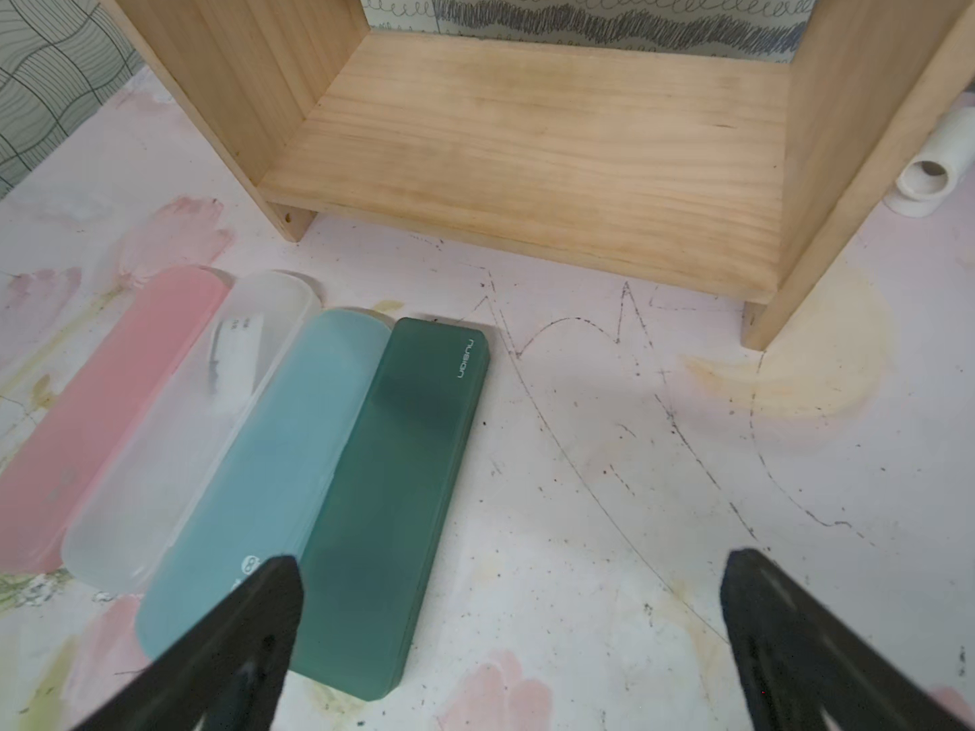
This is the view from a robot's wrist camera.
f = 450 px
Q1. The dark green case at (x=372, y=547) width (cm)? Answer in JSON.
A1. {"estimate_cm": 7.3}

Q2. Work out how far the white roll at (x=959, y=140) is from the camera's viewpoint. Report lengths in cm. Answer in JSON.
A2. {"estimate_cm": 30.4}

